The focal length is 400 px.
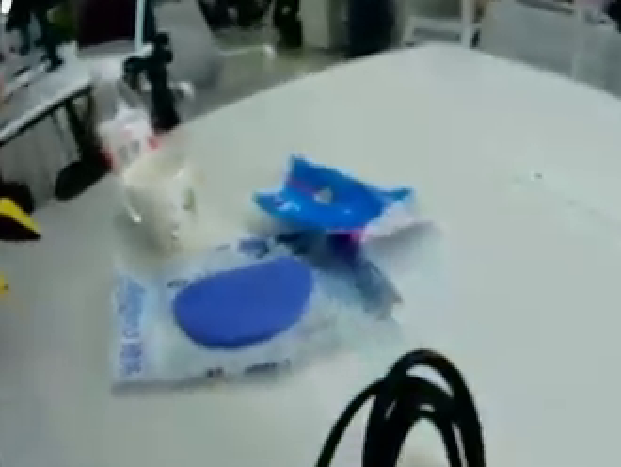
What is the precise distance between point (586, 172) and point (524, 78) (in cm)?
42.1

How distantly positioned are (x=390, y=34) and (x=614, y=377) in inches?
139.90

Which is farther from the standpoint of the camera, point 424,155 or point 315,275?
point 424,155

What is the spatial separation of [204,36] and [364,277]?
1794 mm

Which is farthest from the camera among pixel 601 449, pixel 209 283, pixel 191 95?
pixel 191 95

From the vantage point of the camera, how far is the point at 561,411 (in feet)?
0.652

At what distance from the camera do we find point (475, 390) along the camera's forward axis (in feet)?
0.731

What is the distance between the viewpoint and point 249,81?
182.2cm

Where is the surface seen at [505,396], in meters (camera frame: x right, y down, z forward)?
(0.122, 0.100, 0.215)

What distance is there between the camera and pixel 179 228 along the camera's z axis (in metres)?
0.348

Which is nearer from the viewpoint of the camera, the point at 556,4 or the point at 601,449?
the point at 601,449

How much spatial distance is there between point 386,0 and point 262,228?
3.392 metres

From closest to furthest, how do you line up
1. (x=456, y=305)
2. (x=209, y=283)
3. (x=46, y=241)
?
1. (x=456, y=305)
2. (x=209, y=283)
3. (x=46, y=241)

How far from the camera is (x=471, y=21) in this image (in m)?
2.343

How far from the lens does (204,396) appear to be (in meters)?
0.243

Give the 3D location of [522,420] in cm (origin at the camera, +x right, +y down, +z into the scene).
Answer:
(12.8, 11.2, 20.0)

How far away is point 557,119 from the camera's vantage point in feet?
1.830

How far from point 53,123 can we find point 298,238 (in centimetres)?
168.4

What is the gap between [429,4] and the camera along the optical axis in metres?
2.431

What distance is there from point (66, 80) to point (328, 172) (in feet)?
1.512

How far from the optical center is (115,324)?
0.272m

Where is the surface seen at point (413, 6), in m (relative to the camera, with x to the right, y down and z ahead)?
(0.666, -1.676, 2.508)

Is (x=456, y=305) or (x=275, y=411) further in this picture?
(x=456, y=305)
